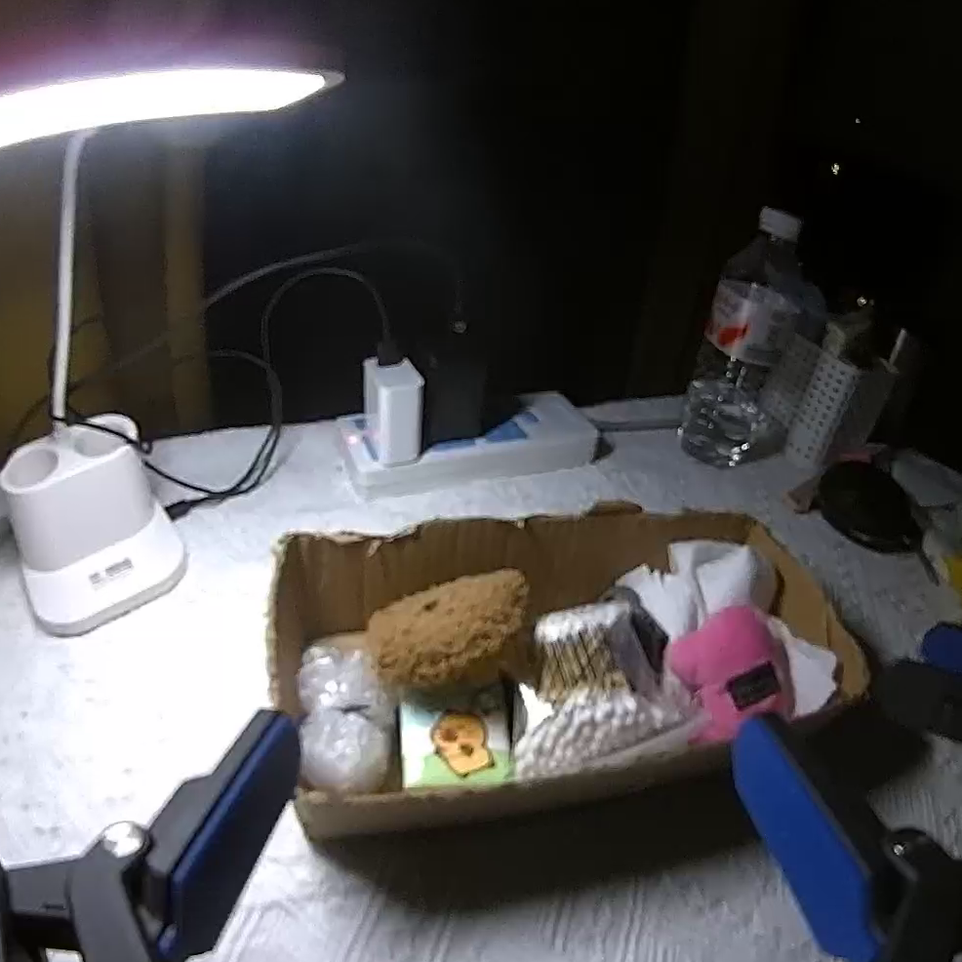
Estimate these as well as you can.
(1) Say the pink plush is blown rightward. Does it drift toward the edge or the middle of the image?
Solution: The edge
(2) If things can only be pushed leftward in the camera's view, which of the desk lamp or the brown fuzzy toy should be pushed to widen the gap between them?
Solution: The desk lamp
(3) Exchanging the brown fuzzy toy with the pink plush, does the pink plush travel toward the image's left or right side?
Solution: Left
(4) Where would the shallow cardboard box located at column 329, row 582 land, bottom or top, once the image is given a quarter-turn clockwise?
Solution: Top
